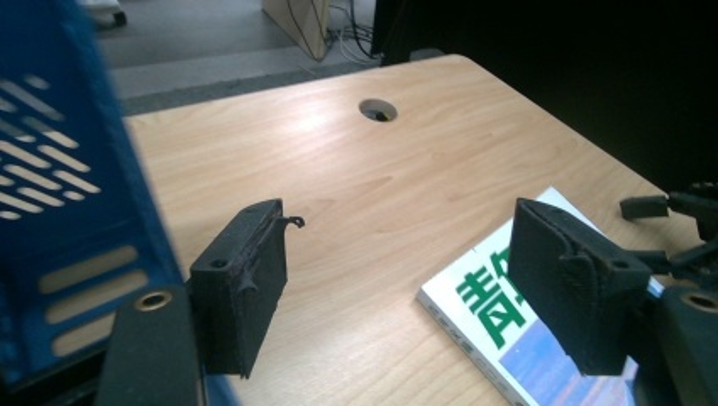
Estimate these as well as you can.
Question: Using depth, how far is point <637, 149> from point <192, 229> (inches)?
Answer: 50.1 inches

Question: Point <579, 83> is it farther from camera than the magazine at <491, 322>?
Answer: yes

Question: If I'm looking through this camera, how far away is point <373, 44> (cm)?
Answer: 153.5 centimeters

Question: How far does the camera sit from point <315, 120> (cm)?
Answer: 42.2 centimeters

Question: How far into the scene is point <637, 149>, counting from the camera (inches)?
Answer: 43.3 inches

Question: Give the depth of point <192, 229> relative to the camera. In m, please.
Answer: 0.298 meters

